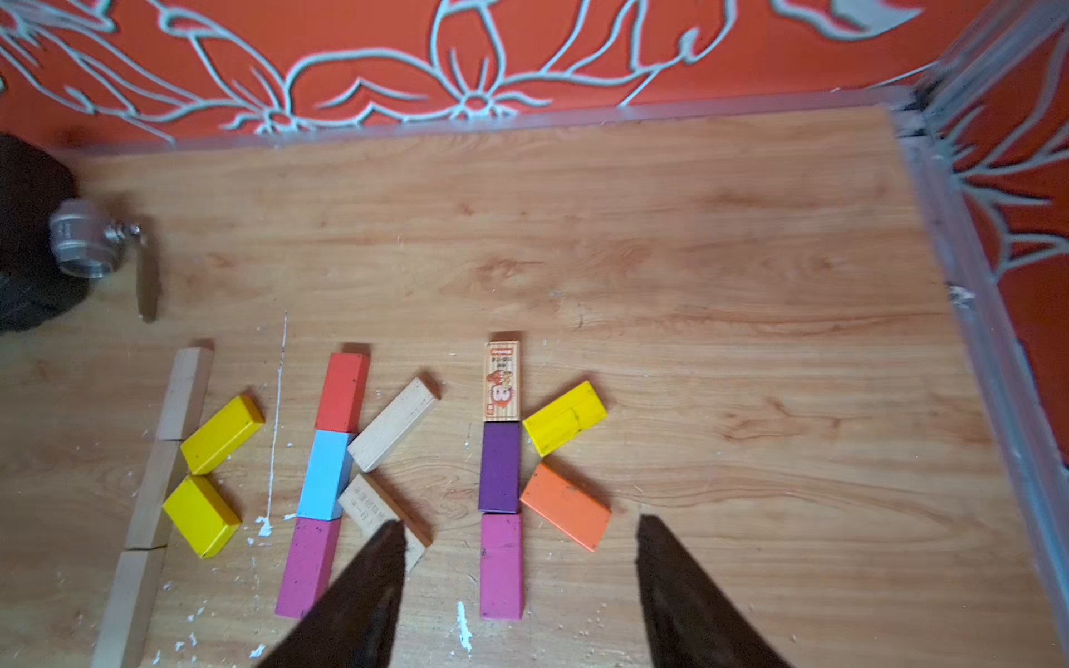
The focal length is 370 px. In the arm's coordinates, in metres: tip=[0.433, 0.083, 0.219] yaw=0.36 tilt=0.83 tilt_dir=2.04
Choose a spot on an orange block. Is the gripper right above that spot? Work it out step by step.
Orange block: at (565, 506)
Going straight down, the gripper lands at: (556, 499)
Error right in the image ≈ 0.007 m
Error up in the image ≈ -0.004 m
Image right, in the arm's axes = (cos(yaw), sin(yaw)) = (cos(0.36), sin(0.36)) = (0.936, 0.352)
Image up, in the arm's axes = (-sin(yaw), cos(yaw)) = (-0.352, 0.936)
Move = error right × image right + error up × image up = 0.007 × (0.936, 0.352) + (-0.004) × (-0.352, 0.936) = (0.008, -0.001) m
Target = tip + move = (0.433, 0.083) + (0.008, -0.001) = (0.441, 0.082) m
Distance to move = √(0.008² + (-0.001)²) = 0.008 m
Lined up (within 0.02 m)? 0.008 < 0.02, so yes
